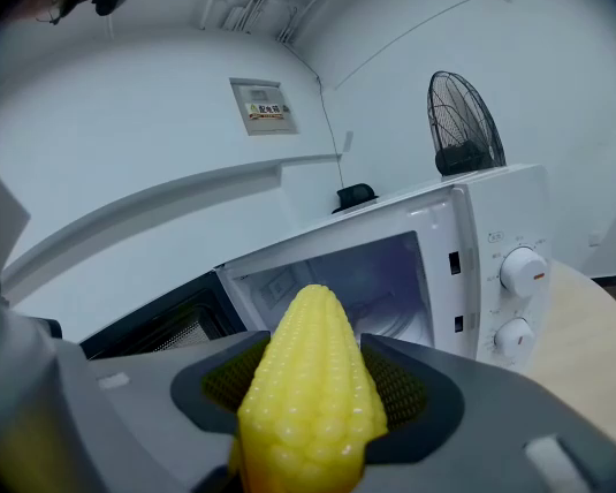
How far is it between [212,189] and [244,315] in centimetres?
97.8

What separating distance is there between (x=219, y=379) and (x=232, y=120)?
133.0 centimetres

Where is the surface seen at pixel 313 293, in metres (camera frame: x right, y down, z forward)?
(0.004, 0.033, 0.119)

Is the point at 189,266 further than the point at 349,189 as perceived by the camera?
No

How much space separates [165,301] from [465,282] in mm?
368

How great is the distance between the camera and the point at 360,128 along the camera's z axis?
4.266 ft

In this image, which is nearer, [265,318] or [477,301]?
[477,301]

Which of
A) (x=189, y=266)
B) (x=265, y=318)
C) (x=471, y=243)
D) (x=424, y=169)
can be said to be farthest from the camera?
(x=424, y=169)

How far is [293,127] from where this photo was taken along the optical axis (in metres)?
1.230

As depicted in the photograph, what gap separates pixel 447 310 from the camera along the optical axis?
15.2cm

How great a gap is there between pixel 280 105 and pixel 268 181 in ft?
2.209

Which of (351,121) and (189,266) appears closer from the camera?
(189,266)

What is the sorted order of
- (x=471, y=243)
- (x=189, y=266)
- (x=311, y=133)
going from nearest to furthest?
1. (x=471, y=243)
2. (x=189, y=266)
3. (x=311, y=133)

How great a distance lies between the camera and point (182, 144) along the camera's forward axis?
78.2cm

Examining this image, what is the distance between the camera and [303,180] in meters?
1.273

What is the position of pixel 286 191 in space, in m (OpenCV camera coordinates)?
(-0.162, -0.402, 1.248)

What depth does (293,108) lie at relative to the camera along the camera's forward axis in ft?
4.035

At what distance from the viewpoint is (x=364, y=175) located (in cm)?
144.5

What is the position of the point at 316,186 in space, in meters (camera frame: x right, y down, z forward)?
(0.061, -0.477, 1.329)

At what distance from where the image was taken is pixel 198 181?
2.992 feet

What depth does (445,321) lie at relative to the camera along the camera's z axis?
156 millimetres

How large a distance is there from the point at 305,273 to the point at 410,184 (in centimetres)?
120.3

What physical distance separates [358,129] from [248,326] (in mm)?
1642
